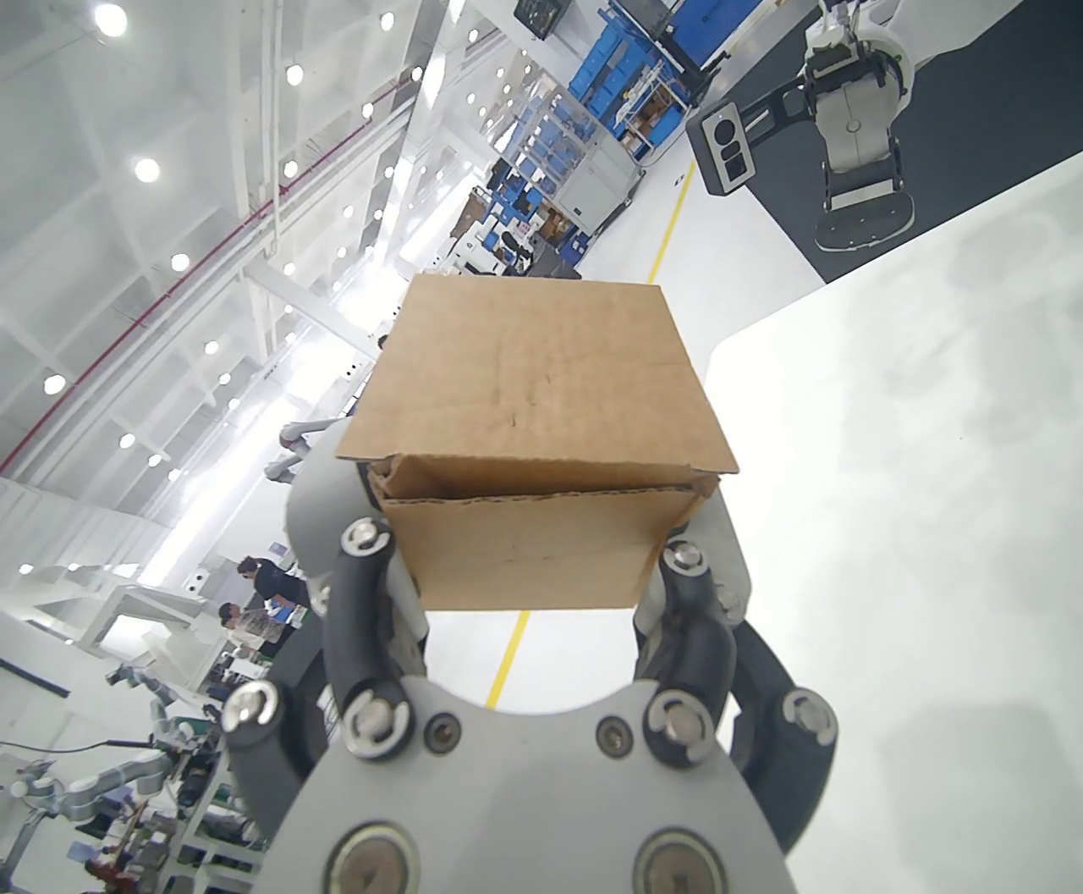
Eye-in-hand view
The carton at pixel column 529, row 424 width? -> 8.0 cm
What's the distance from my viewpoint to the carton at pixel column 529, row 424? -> 8.5 cm
